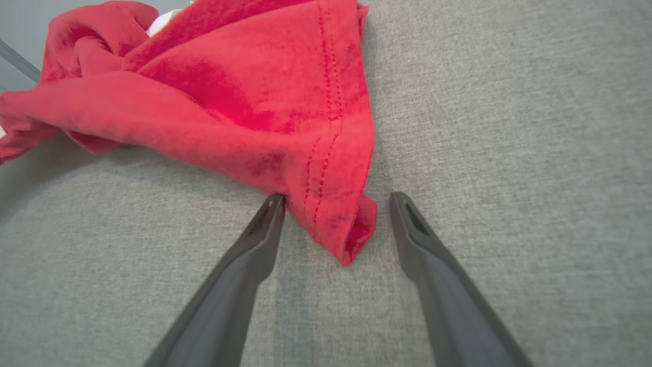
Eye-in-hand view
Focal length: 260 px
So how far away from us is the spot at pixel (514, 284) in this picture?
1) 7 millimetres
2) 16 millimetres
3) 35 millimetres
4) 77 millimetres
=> 4)
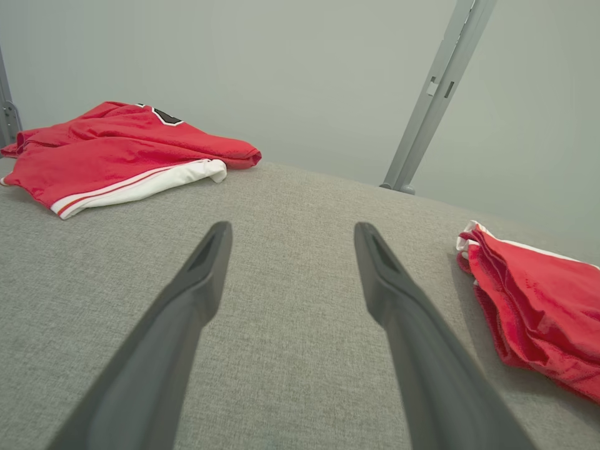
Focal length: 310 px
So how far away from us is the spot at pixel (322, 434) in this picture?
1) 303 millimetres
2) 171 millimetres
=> 2)
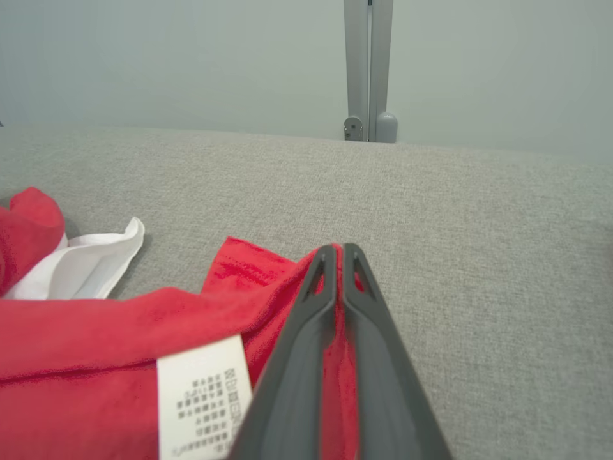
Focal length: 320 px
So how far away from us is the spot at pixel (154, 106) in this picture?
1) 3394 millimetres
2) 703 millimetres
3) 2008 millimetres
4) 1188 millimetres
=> 2)
